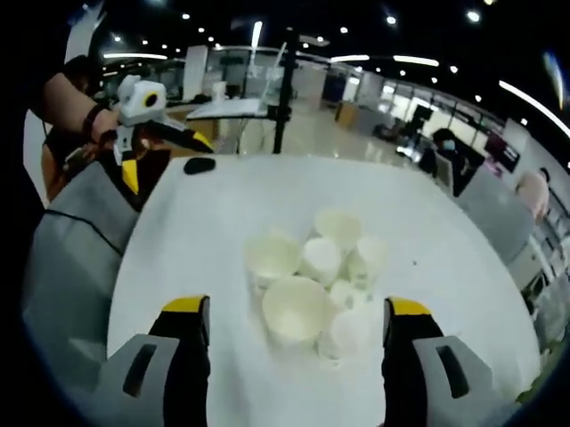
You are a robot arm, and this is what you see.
Query: Relative to the point at <166, 262>, how far back does the tabletop at <197, 222> sit in cm? Tell me briefly.
Result: Around 8.3 centimetres, I think.
Query: Relative to the point at <307, 300>, how far back does the point at <305, 253> sit in cm? Tell me briefly.
Result: Around 4.6 centimetres, I think.
Query: Relative to the point at <456, 220>, how far back does the point at <410, 92> sit in cm? Tell me briefly.
Result: Around 340.6 centimetres, I think.
Query: Relative to the point at <139, 237>, how far back does the point at <419, 182> sit in cm? Tell me briefly.
Result: Around 46.5 centimetres, I think.
